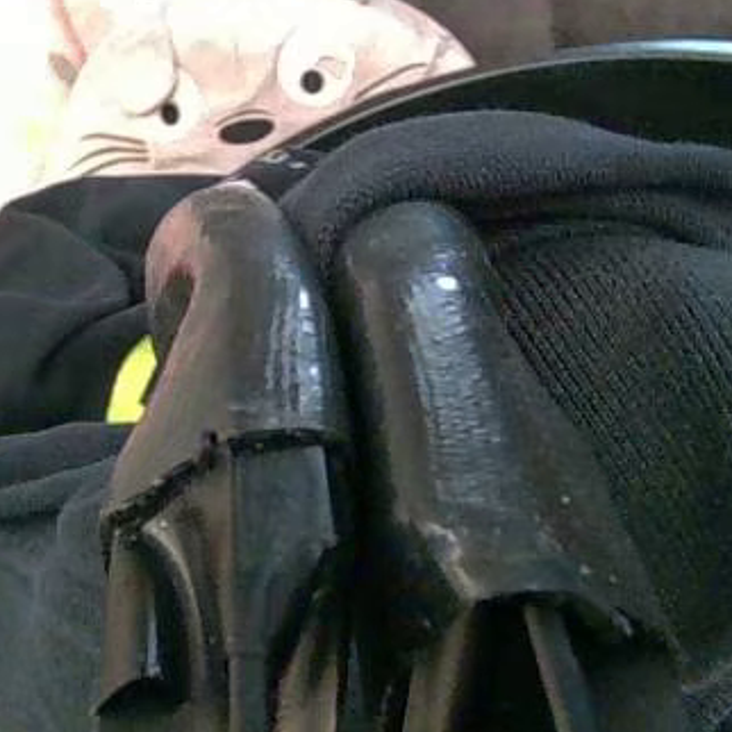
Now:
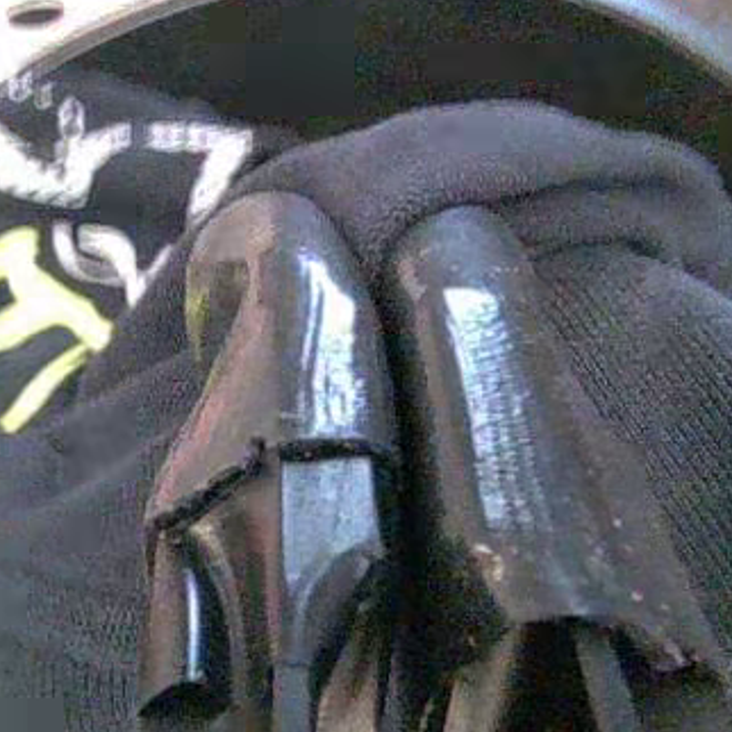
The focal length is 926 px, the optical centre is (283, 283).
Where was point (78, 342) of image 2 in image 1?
hidden
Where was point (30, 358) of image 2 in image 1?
hidden
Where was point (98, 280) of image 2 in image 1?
hidden
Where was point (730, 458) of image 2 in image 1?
on the gripper
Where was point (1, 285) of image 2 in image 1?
hidden
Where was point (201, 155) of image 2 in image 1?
hidden
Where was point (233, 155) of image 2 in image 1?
hidden
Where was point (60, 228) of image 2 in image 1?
hidden
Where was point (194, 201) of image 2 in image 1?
hidden
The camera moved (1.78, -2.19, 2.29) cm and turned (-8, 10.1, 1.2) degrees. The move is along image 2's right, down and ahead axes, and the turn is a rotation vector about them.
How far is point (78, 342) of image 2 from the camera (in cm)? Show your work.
Match in image 1: hidden, so can't triangulate
Estimated depth ~ 23.3 cm
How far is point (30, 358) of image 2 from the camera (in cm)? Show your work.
Match in image 1: hidden, so can't triangulate
Estimated depth ~ 22.4 cm
